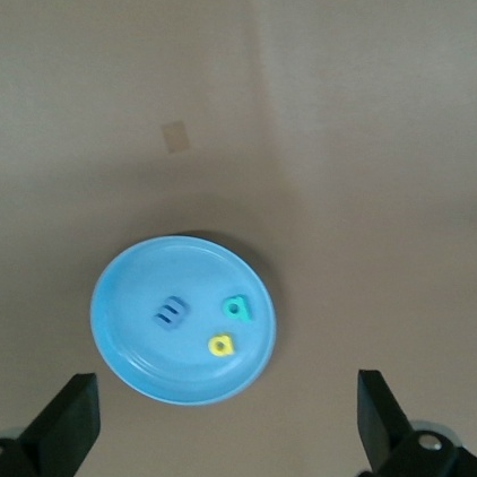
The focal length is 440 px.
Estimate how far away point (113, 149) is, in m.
0.45
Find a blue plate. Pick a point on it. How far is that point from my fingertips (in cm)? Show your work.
Where the fingertips would meet: at (230, 379), depth: about 16.4 cm
Blue plate: at (184, 324), depth: about 49.0 cm
Forward = object depth - fingertip depth = 49.0 - 16.4 = 32.6 cm
Right of the fingertips: about -7.2 cm
Down from the fingertips: about 6.2 cm
Distance = sqrt(forward^2 + right^2 + down^2) = sqrt(32.6^2 + (-7.2)^2 + 6.2^2) = 34.0 cm
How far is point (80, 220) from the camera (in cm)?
47.3
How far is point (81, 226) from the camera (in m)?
0.47
